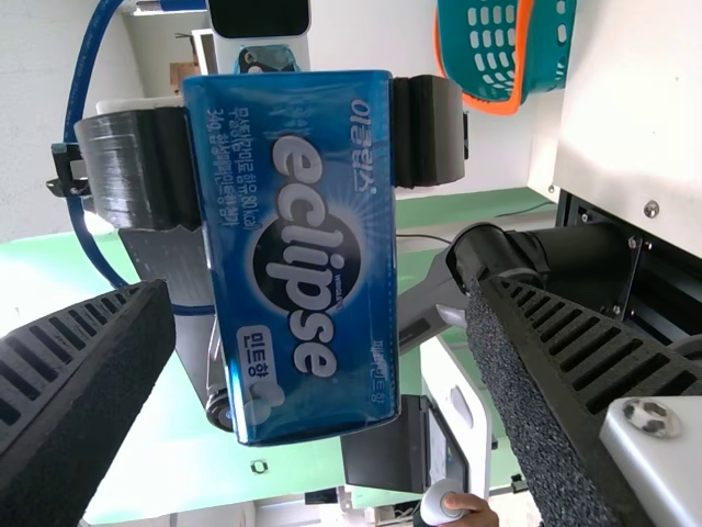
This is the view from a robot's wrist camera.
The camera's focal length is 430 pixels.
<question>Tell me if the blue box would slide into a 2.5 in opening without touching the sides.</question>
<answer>Yes.</answer>
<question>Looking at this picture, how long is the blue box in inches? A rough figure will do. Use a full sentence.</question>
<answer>The longest side of the blue box is approximately 3 in.</answer>
